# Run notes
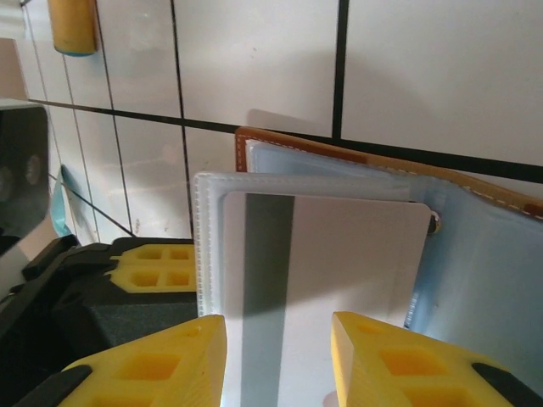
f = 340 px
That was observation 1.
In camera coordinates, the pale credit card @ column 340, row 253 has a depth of 3.4 in.
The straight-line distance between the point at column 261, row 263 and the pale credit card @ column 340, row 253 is 0.8 in.
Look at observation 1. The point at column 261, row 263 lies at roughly 3.6 in from the camera.
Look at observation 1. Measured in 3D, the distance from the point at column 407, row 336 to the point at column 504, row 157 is 1.9 in.
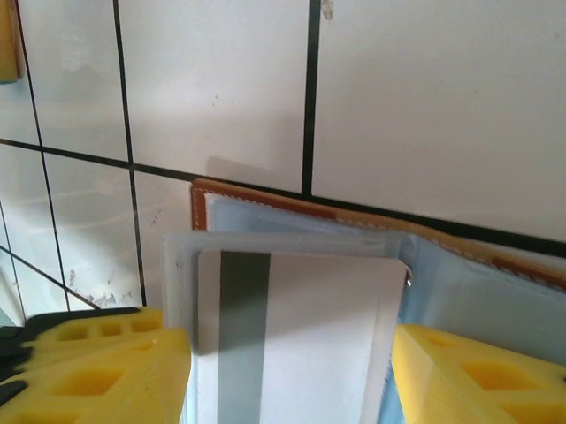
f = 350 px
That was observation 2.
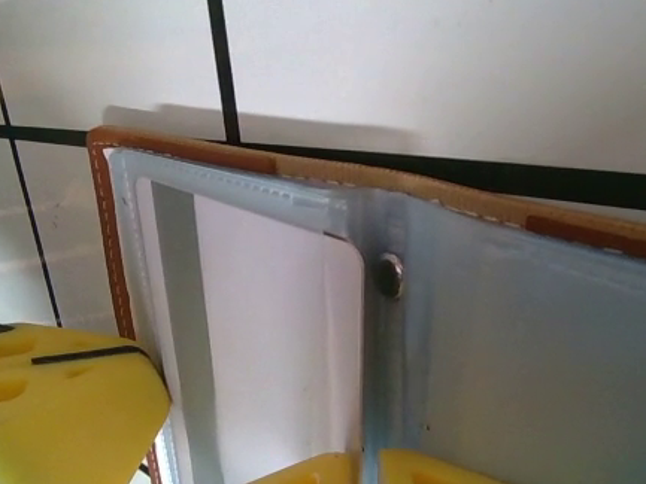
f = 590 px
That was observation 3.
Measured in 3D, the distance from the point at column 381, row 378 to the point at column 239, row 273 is 1.2 in.
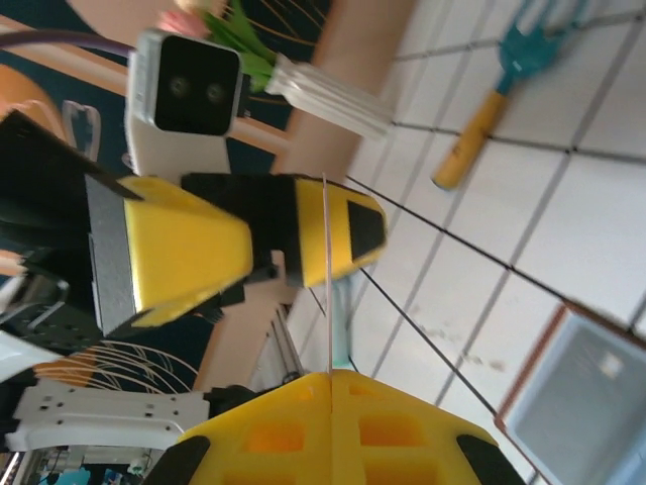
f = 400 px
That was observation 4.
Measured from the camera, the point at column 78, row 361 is 25.7 in away.
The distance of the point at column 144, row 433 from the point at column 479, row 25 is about 23.4 in.
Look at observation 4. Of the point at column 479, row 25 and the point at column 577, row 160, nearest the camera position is the point at column 577, row 160.
